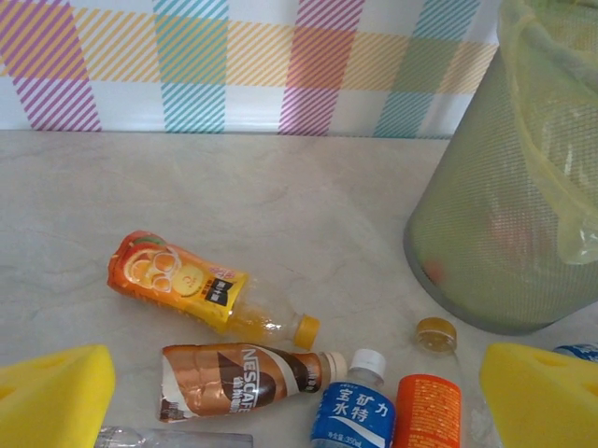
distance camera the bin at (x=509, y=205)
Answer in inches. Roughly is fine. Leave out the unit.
13

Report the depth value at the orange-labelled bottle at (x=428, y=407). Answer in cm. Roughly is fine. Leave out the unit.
30

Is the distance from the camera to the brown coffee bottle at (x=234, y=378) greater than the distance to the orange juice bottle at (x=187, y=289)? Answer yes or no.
no

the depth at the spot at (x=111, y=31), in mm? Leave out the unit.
434

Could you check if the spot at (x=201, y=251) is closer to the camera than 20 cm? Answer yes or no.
no

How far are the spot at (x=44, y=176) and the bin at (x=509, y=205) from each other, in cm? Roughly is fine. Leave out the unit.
52

